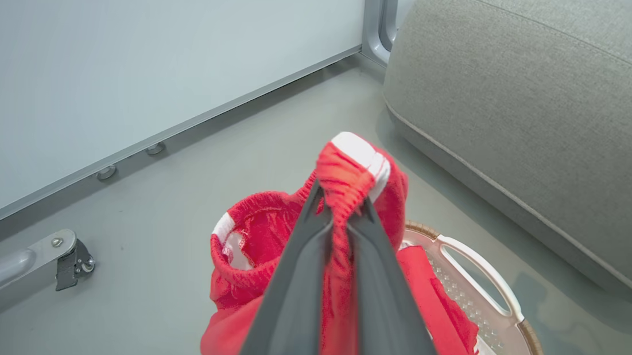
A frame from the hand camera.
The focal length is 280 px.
The distance between the camera and the spot at x=259, y=73 comes out to 22.8 inches.
Measured in 3D, the distance from the spot at x=231, y=19 to the spot at x=259, y=73 is 4.9 inches.
From where the picture was taken, the spot at x=621, y=260 is about 12.1 inches away.
In camera coordinates, the spot at x=628, y=194 has a depth of 10.6 inches.
The spot at x=231, y=19 is at a depth of 18.5 inches.
The range from the camera to the spot at x=253, y=145 is 24.1 inches.
From the spot at x=628, y=194 to the spot at x=621, y=260 it is 3.9 inches.
